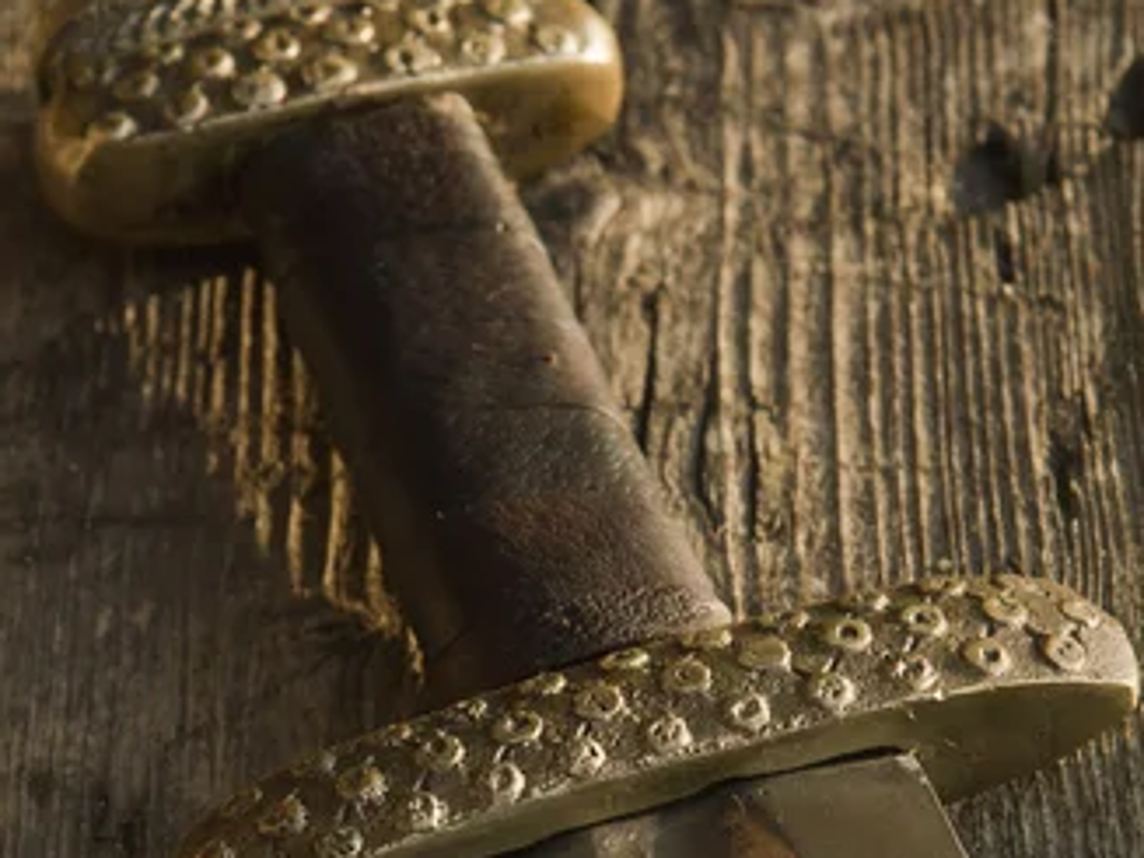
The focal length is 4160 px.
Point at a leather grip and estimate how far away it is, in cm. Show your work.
Location: (467, 397)
Endpoints: (334, 117), (585, 656)
Size in the image = √((585 − 334)² + (656 − 117)²) = 595 px
Real size ≈ 7.0 cm
Depth = focal length × real size / size in the image = 4160 × 7.0 / 595 = 48.9 cm
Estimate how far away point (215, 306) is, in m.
0.552
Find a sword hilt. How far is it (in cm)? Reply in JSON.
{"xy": [481, 414], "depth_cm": 48.8}
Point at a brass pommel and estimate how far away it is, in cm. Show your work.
Location: (295, 36)
Endpoints: (36, 78), (582, 1)
Size in the image = √((582 − 36)² + (78 − 1)²) = 551 px
Real size ≈ 7.0 cm
Depth = focal length × real size / size in the image = 4160 × 7.0 / 551 = 52.8 cm
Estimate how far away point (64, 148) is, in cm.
52.5
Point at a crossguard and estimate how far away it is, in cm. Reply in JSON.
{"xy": [645, 754], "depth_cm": 45.3}
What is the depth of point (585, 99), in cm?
54.1
